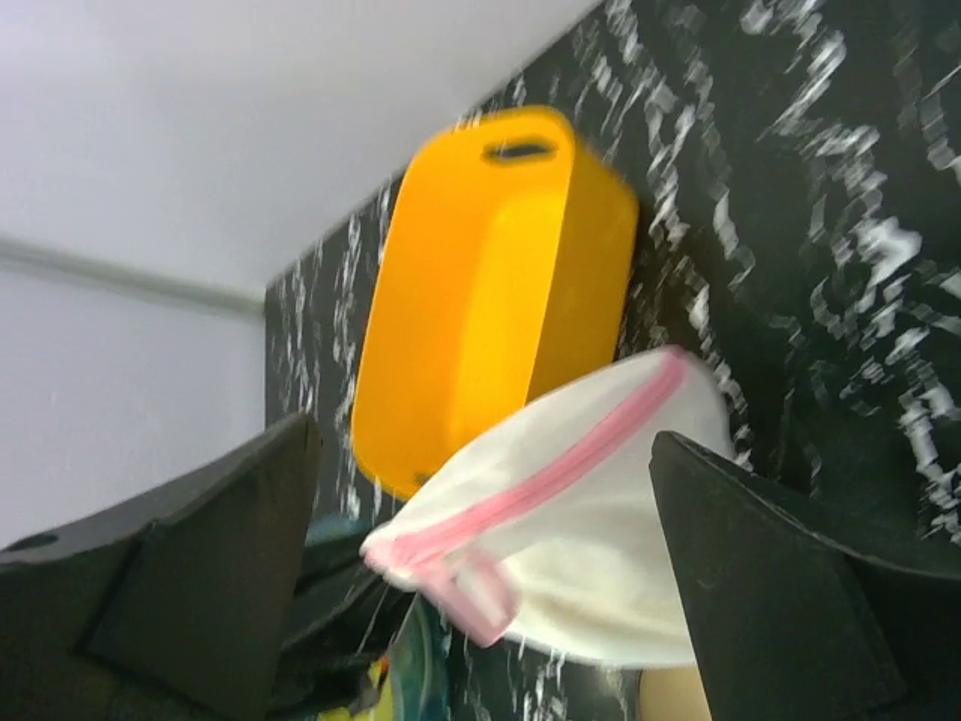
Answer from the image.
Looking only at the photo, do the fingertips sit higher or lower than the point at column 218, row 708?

Higher

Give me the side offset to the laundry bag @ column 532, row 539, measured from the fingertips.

2.0 cm right

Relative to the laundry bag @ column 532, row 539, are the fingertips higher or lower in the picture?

Higher

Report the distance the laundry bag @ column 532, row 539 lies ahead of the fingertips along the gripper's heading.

Approximately 1.4 cm

